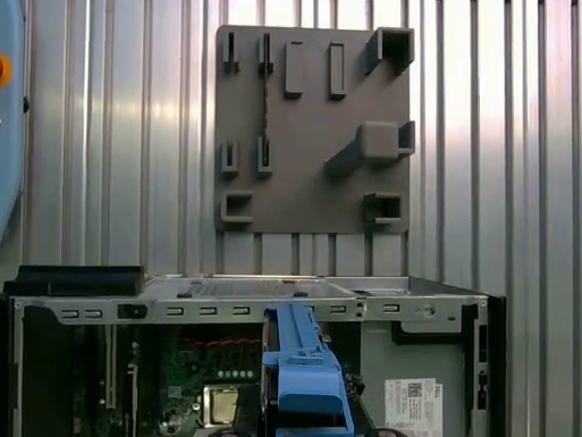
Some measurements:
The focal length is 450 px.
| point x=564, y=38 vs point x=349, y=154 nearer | Point x=349, y=154. |
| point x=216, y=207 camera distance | 461 mm. |
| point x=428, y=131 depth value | 500 mm. |
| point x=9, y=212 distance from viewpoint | 411 mm. |
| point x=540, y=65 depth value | 518 mm. |
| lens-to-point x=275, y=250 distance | 471 mm. |
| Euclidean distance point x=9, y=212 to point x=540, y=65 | 582 mm. |
